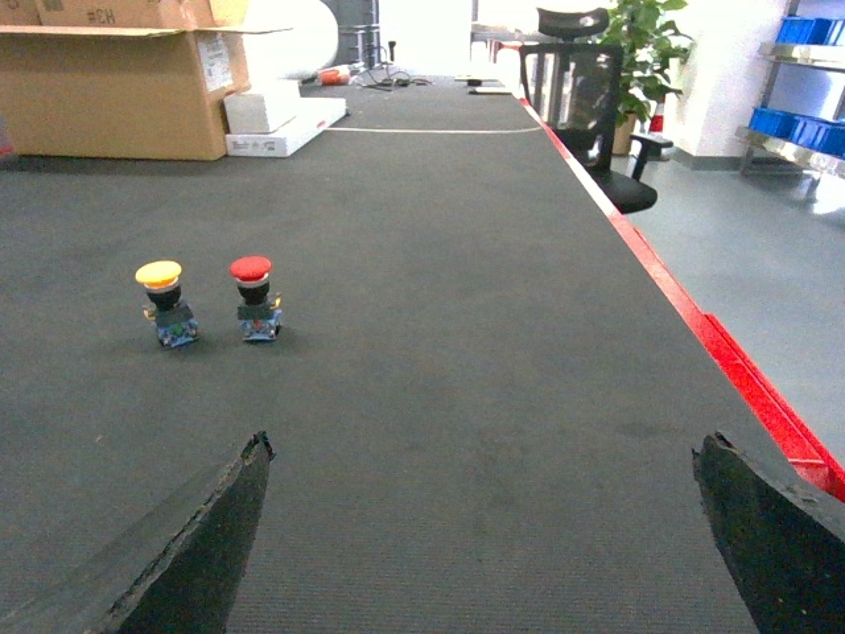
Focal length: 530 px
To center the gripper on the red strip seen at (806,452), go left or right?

right

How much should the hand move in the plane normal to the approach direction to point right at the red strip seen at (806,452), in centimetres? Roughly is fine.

28 cm right, then 22 cm down

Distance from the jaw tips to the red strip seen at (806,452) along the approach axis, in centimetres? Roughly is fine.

23 cm

